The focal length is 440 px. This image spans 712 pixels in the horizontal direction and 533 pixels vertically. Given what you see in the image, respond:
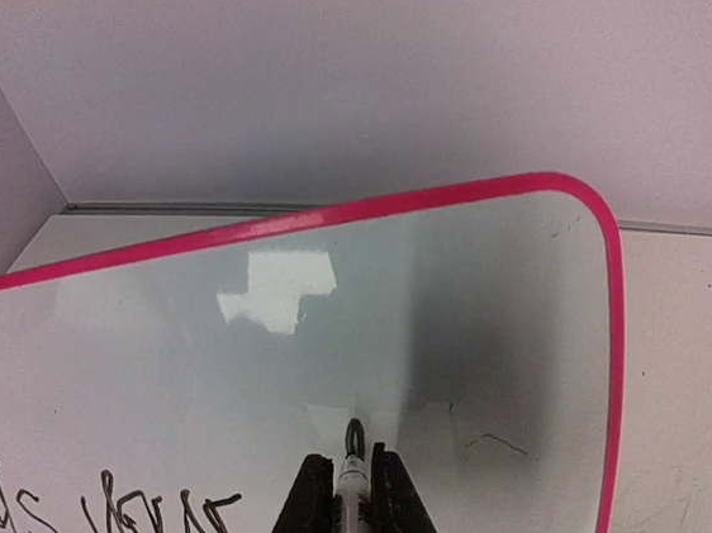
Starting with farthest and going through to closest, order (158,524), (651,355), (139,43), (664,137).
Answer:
(139,43) → (664,137) → (651,355) → (158,524)

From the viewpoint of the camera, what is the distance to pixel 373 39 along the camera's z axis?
15.33 inches

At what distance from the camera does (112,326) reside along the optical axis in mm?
133

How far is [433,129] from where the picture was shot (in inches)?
17.81

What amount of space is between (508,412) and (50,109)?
74.6 cm

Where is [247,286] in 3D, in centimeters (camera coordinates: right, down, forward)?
(-3.2, 0.6, 12.8)

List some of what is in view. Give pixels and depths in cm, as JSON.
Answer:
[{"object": "white marker", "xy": [354, 486], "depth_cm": 7.8}]

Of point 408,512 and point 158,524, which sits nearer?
point 408,512

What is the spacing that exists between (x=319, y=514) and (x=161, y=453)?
103 millimetres

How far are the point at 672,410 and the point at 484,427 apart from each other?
287 millimetres

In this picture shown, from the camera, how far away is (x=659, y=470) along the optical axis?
0.862 ft

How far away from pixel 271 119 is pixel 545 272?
1.435 ft

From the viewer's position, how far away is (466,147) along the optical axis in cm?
45.9

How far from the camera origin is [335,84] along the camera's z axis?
43.7 cm

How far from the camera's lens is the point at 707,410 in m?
0.28

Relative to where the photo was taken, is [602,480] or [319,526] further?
[602,480]

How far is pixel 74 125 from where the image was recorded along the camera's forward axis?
1.858 ft

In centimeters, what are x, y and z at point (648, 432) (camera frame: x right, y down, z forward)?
(23.9, 13.8, 28.6)
